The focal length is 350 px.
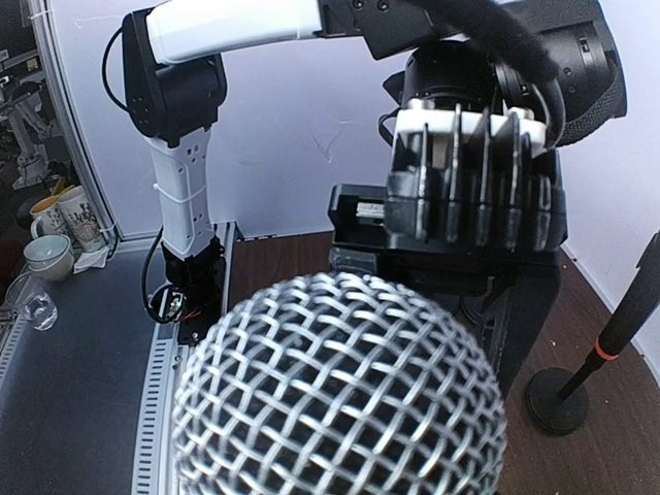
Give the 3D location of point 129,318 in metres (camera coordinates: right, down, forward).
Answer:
(-0.369, 0.131, 0.544)

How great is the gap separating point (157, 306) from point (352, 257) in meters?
0.554

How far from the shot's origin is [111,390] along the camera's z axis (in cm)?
43.5

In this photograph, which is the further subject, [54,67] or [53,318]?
[53,318]

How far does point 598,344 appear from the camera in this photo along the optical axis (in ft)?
0.954

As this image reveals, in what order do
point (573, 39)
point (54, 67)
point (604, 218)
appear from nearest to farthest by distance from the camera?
point (573, 39), point (54, 67), point (604, 218)

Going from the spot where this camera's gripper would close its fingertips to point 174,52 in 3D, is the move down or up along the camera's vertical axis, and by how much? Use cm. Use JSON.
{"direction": "up", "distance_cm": 21.2}

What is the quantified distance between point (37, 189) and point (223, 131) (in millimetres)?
834

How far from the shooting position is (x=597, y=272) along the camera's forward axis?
59.6cm

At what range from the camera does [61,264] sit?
23.16 inches

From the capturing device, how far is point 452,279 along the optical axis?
0.141 metres

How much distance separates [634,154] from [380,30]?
2.024 ft

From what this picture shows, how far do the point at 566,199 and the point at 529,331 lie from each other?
729 mm

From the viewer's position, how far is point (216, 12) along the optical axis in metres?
0.198

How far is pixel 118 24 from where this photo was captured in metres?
0.437

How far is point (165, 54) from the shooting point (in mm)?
240

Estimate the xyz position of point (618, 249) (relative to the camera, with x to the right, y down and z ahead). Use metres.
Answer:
(0.560, 0.008, 0.535)

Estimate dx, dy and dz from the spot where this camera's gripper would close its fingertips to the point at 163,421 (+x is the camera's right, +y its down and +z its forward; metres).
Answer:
(-0.241, 0.191, 0.314)

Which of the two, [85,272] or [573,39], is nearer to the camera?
[573,39]

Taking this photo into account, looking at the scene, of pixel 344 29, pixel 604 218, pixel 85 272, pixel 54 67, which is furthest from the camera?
pixel 85 272

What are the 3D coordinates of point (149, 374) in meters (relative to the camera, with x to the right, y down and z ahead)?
(-0.287, 0.200, 0.462)

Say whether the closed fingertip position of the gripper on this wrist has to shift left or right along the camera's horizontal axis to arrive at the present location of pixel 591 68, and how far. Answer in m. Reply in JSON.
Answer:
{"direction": "right", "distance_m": 0.111}

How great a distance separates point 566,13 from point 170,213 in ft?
1.448

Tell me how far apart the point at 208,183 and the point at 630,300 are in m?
0.722

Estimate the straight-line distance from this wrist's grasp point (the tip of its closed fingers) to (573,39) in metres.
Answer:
0.179

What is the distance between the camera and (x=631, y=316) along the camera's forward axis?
0.239m
